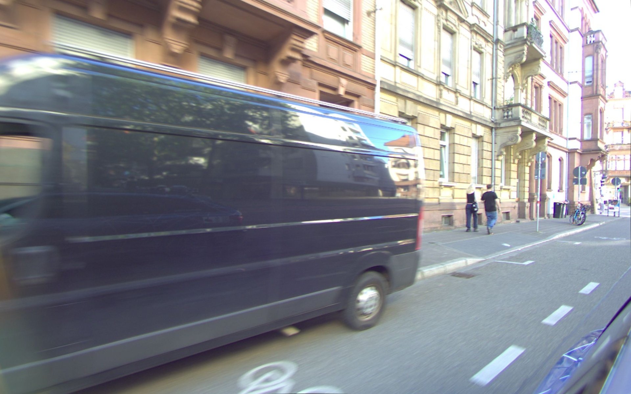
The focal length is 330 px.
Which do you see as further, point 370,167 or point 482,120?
point 482,120

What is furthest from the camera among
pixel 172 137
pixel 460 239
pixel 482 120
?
pixel 482 120

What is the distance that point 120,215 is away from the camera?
2130 mm

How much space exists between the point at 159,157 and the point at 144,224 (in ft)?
1.50

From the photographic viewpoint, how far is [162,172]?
2281 mm

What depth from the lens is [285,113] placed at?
2.90 m

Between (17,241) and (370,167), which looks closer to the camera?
(17,241)

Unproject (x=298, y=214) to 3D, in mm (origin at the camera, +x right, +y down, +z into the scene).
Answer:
(-114, 188, 3007)

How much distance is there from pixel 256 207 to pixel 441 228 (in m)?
10.9

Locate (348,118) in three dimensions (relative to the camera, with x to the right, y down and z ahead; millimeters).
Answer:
(380, -745, 3353)

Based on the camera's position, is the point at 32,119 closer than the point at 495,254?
Yes

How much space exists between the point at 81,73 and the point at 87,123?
30 cm

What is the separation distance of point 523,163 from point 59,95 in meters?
21.0

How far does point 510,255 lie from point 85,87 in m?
9.31

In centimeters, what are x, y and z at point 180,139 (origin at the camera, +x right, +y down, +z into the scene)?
(-95, -37, 237)

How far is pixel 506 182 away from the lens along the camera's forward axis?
1682 centimetres

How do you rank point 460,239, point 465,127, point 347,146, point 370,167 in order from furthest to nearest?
point 465,127
point 460,239
point 370,167
point 347,146

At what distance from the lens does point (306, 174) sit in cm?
305

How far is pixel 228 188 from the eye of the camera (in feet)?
8.47

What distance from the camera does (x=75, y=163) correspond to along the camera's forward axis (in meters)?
1.98

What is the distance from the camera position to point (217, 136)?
2.53 meters

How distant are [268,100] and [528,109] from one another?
16.9 m

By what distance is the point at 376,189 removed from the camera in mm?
3644
